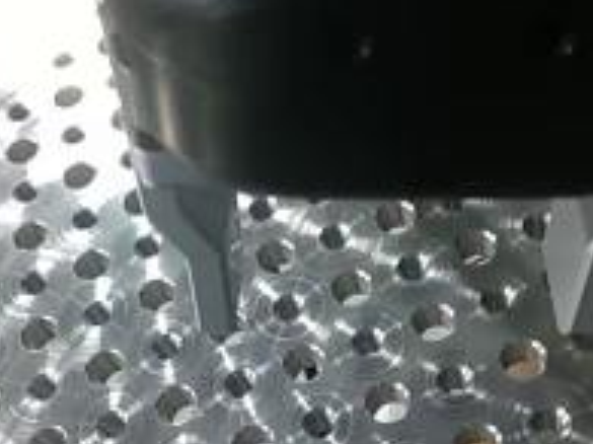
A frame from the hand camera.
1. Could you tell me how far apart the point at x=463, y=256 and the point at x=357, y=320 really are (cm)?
approximately 2.7 centimeters
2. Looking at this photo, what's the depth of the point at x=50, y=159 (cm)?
approximately 24.2 centimeters
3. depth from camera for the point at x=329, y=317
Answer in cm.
approximately 19.7 centimeters
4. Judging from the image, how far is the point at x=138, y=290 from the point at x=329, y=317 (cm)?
approximately 4.6 centimeters
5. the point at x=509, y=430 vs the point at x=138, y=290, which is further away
the point at x=138, y=290
